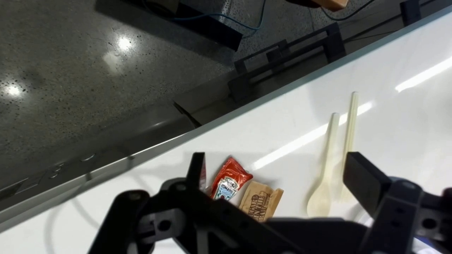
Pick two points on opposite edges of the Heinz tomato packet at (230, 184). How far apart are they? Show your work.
Physical size ≈ 3.5 cm
Edge pixels: (218, 173), (238, 192)
Apparent size = √((238 - 218)² + (192 - 173)²) = 28 px
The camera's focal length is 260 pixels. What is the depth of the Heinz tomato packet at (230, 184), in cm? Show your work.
Depth = focal length · physical size / apparent size = 260 · 3.5 / 28 = 32.5 cm
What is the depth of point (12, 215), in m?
0.287
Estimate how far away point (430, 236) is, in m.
0.116
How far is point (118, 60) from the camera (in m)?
1.086
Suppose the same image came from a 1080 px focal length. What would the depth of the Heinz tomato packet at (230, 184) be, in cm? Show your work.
Depth = focal length · physical size / apparent size = 1080 · 3.5 / 28 = 135.0 cm
